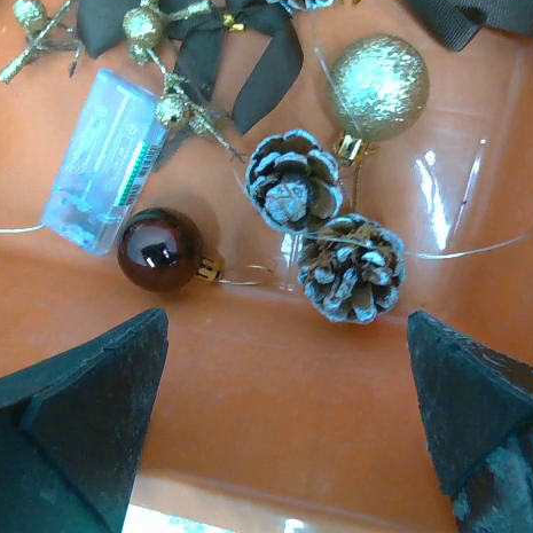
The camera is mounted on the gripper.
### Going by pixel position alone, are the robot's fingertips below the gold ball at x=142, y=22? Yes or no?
Yes.

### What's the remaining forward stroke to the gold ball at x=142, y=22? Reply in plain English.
10.9 centimetres ahead.

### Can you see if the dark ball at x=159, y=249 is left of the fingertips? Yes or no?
Yes

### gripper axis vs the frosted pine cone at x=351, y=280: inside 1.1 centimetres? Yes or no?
No

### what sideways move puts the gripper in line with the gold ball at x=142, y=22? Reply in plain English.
5.9 centimetres to the left, roughly.

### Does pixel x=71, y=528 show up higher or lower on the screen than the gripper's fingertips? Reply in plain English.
In the image, pixel x=71, y=528 appears lower than the gripper's fingertips.

